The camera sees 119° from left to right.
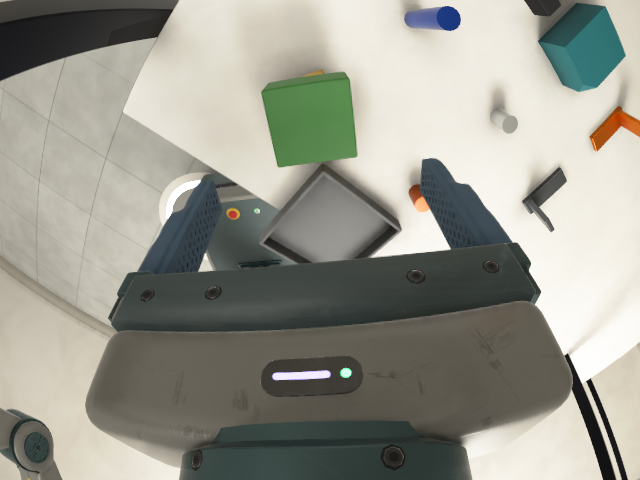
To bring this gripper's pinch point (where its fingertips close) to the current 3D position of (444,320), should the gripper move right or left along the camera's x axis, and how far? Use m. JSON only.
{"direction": "right", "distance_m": 0.027}

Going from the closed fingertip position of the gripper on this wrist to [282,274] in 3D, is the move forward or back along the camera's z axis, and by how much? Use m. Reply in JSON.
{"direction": "back", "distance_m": 0.084}

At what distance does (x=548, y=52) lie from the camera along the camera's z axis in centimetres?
23.7

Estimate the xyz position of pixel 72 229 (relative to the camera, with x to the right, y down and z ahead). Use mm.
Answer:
(-1457, -62, 1410)

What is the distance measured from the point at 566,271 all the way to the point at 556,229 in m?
0.14

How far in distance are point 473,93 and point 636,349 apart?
3582 millimetres

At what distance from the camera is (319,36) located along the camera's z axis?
256 millimetres

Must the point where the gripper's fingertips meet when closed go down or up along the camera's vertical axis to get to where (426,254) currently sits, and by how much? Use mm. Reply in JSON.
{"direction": "down", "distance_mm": 34}

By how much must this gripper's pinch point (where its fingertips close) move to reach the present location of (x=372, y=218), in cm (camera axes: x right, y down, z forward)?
(6.8, 0.3, 22.8)

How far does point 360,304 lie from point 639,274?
0.96m

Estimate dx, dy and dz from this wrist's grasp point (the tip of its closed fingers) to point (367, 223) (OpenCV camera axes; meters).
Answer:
(0.062, 0.009, 0.233)

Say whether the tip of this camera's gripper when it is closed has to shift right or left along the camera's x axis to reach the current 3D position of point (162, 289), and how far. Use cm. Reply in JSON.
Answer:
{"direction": "left", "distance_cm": 4.2}

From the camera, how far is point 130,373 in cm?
5.5

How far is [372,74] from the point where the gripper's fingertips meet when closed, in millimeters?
191

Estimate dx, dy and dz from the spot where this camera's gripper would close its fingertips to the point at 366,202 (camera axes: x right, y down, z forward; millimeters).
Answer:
(55, -14, 193)

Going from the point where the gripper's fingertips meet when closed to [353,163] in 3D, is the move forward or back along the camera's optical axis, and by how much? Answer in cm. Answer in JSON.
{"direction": "forward", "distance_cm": 18.4}

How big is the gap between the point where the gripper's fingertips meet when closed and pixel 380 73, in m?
0.19

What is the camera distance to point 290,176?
355mm

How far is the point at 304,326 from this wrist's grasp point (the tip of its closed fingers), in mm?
107

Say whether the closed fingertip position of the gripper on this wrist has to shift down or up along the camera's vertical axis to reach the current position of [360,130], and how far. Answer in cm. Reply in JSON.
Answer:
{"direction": "up", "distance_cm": 8.9}
